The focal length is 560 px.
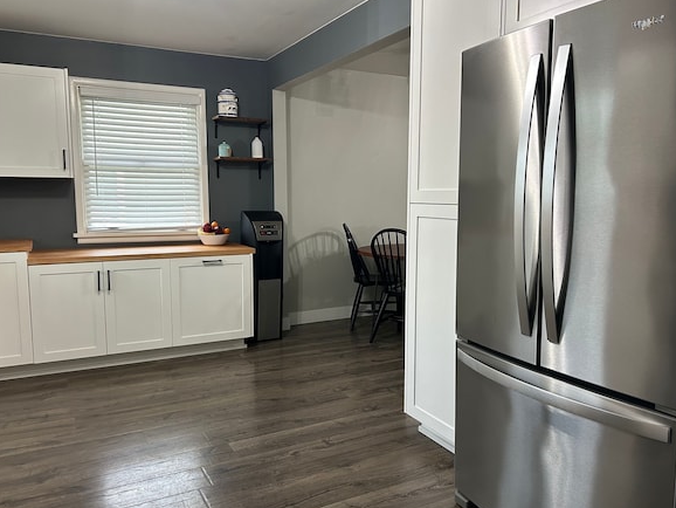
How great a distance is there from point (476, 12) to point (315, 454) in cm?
216

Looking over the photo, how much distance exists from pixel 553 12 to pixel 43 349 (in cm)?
365

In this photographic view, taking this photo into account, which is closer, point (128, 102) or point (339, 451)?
point (339, 451)

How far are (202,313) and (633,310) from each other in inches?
135

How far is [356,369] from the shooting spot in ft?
13.1

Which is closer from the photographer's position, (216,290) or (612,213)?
(612,213)

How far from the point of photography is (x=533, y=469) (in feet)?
5.87

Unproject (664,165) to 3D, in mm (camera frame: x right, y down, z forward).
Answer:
(820, -221, 1378)

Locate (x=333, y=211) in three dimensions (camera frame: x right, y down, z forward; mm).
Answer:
(-40, -428, 5584)

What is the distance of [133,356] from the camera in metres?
4.20

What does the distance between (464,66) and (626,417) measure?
133 cm

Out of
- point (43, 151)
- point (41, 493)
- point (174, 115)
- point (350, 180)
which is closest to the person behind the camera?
point (41, 493)

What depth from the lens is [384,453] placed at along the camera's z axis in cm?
270

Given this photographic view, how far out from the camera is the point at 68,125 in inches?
162

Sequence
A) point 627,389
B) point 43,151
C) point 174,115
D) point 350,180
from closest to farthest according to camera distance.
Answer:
point 627,389 < point 43,151 < point 174,115 < point 350,180

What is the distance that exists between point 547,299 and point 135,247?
3756 mm

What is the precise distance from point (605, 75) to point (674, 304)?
64cm

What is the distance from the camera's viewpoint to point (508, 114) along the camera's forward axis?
187 cm

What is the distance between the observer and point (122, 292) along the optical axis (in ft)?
13.3

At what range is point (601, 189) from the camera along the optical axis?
5.01 feet

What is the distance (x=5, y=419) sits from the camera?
10.3 feet

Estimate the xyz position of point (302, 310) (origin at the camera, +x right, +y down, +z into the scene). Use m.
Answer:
(-0.35, 0.56, 5.49)
